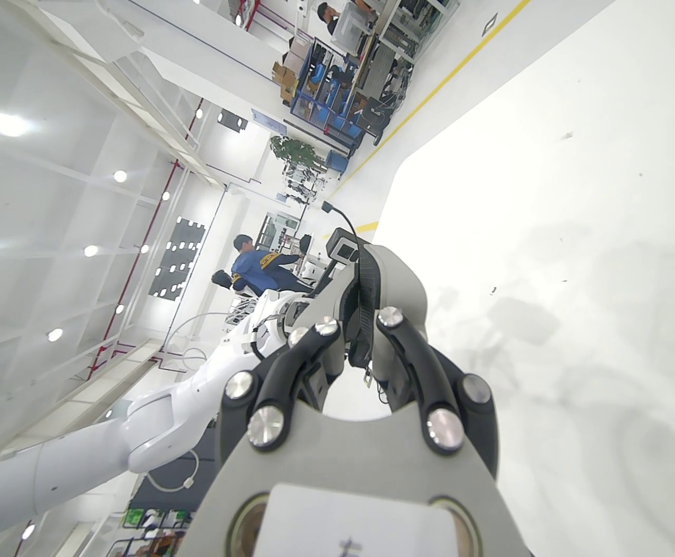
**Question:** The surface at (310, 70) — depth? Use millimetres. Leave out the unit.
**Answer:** 4093

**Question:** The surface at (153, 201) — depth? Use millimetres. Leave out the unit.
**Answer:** 5503

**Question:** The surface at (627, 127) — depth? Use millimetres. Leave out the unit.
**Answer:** 231

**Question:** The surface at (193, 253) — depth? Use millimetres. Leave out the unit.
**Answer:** 6014

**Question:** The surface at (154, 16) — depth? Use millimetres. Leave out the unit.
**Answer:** 3460

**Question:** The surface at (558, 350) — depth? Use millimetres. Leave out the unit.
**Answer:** 222

